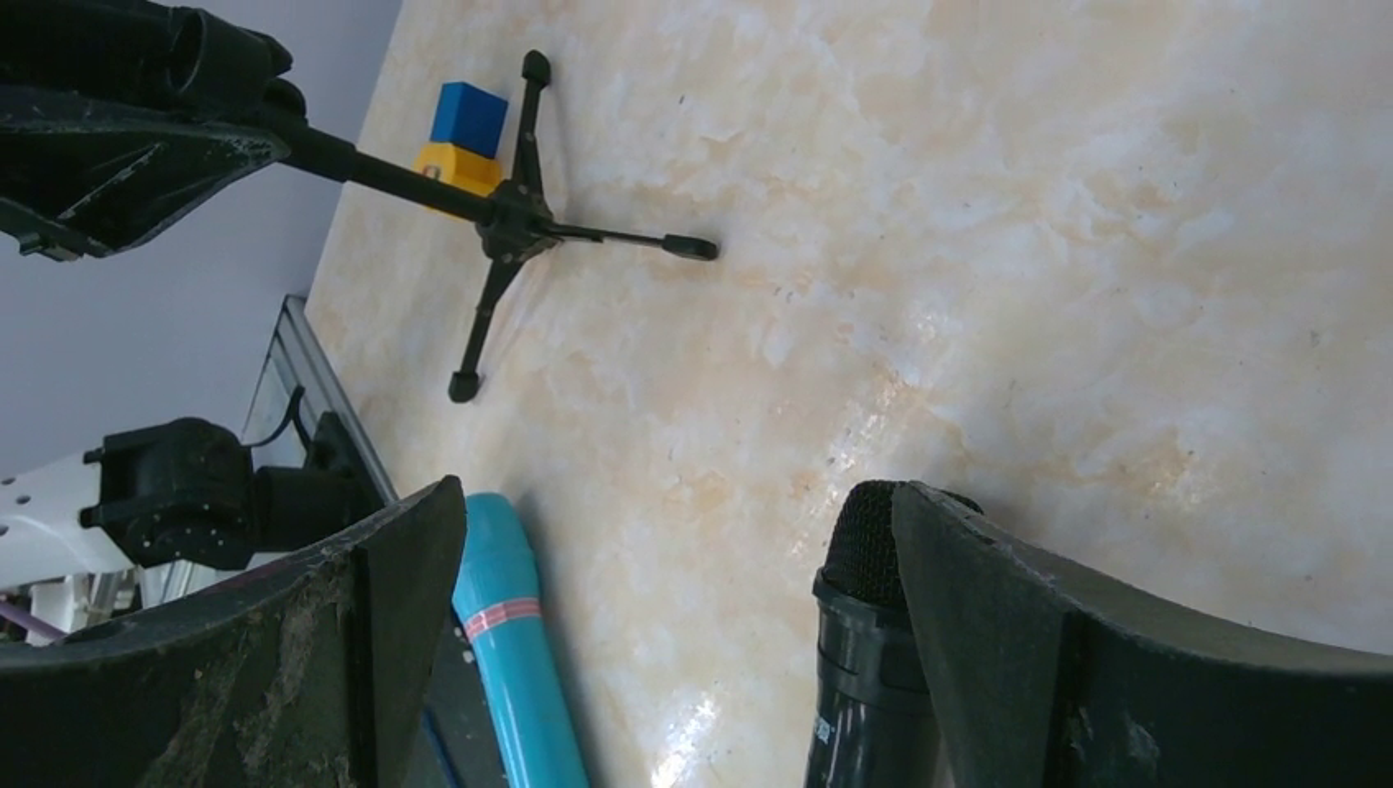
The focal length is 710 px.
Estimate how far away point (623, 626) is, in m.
0.324
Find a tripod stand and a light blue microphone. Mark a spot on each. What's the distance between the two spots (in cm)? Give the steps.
Tripod stand: pixel (510, 214), depth ~ 36.0 cm
Light blue microphone: pixel (495, 586), depth ~ 34.3 cm
Gap across the image ~ 18.5 cm
Depth gap = 36.0 - 34.3 = 1.7 cm
Total distance = sqrt(gap across the image**2 + depth gap**2) = sqrt(18.5**2 + 1.7**2) = 18.6 cm
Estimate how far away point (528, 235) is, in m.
0.361
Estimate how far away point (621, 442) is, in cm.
34.0
